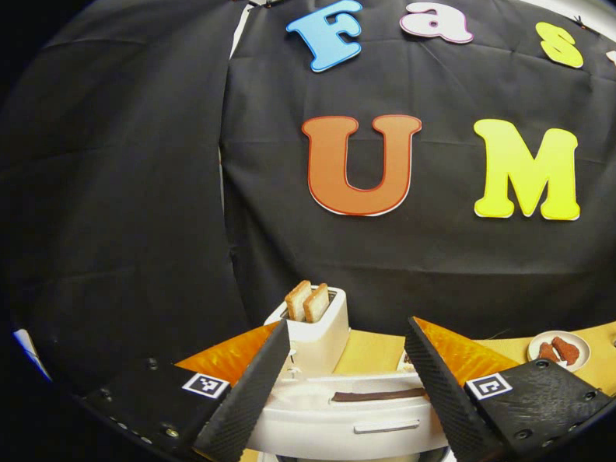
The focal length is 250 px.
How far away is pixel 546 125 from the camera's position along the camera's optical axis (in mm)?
395

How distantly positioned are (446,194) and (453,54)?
0.515m

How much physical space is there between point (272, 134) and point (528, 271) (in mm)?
898

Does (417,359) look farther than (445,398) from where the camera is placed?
Yes

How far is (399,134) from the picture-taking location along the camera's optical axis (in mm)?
596

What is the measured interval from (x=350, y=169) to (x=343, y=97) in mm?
252

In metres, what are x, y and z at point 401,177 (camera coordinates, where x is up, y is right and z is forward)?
(0.164, 0.249, 0.618)

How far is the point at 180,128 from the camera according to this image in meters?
0.589

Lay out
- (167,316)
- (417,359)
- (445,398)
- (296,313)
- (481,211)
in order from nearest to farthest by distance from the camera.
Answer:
(445,398)
(417,359)
(296,313)
(481,211)
(167,316)

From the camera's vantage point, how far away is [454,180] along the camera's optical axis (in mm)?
560

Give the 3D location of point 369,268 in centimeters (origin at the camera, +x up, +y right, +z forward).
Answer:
(-12.5, 17.3, 69.1)

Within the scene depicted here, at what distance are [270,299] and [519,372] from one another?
2.830 feet

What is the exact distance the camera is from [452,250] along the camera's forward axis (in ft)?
1.922

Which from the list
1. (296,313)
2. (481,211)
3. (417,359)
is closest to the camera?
(417,359)

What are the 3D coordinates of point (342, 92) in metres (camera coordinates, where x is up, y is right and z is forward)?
(0.461, 0.082, 0.617)

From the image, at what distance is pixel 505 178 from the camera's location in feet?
1.614

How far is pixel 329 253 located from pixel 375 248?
13.9 centimetres

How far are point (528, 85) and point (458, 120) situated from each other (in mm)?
306

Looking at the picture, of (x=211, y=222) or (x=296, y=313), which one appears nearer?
(x=296, y=313)

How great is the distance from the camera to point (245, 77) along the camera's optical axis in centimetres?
67.3

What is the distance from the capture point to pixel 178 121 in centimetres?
57.8

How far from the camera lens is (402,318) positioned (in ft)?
2.229
